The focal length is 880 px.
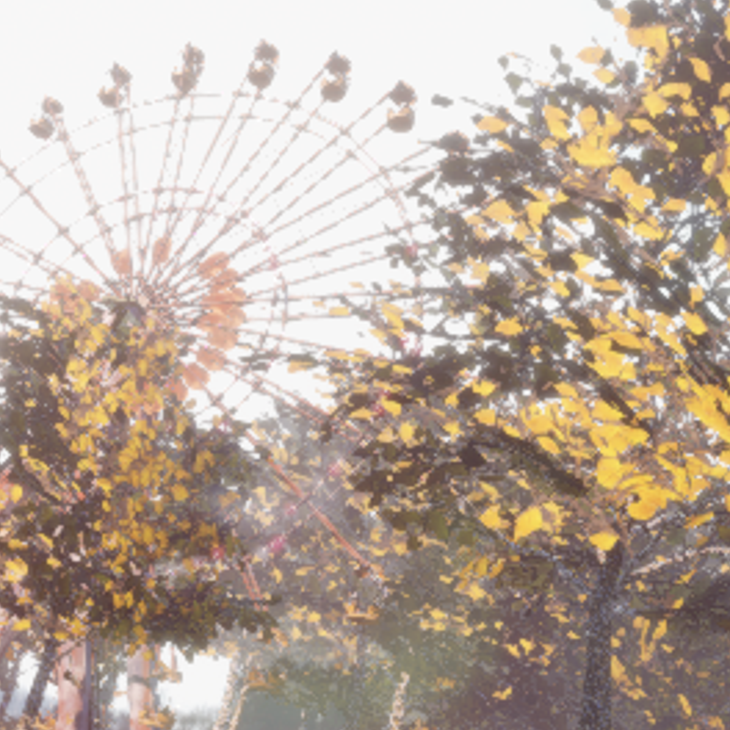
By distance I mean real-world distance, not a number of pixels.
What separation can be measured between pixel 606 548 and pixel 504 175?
43.4ft

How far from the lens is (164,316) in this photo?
5275 centimetres

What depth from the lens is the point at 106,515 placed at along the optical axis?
1316 inches

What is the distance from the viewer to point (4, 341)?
30.8 m

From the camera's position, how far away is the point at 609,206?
21630 mm

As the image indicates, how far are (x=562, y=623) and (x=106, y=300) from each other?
32328 millimetres

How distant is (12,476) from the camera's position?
2698 cm

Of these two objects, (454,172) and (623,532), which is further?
(454,172)

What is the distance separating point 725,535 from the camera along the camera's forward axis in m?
25.8

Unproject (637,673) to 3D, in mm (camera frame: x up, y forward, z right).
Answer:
(-17365, 50912, 14950)

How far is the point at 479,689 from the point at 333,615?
15461 millimetres

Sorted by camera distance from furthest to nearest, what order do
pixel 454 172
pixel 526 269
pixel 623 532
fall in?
1. pixel 454 172
2. pixel 526 269
3. pixel 623 532

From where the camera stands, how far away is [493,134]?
32.1m

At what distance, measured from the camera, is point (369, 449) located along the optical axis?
33.0 metres

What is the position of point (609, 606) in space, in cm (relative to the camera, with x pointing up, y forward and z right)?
(-753, 2807, 739)

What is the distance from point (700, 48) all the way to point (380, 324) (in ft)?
43.8

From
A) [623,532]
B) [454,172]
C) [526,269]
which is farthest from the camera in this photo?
[454,172]

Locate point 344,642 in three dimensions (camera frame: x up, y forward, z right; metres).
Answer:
(-24.95, 78.32, -2.13)

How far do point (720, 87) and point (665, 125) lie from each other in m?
2.26

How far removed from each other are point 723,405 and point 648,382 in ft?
31.6

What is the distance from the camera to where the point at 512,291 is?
104 ft
